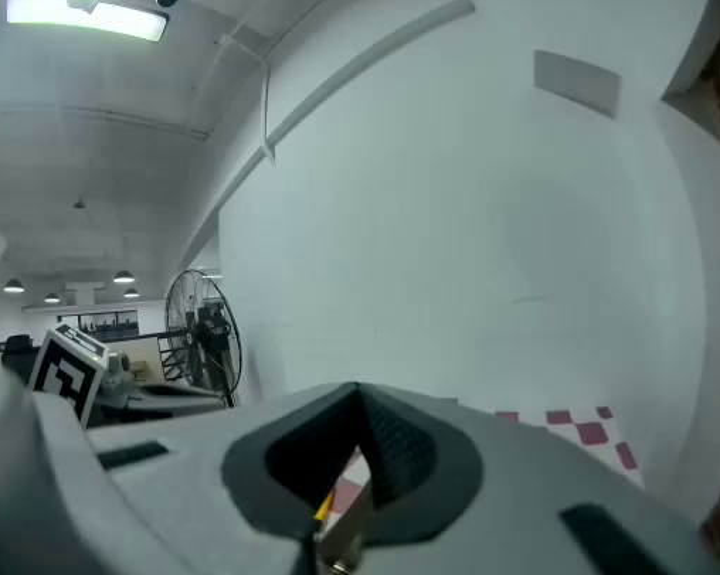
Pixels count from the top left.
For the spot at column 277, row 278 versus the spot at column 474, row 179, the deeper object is the spot at column 277, row 278.
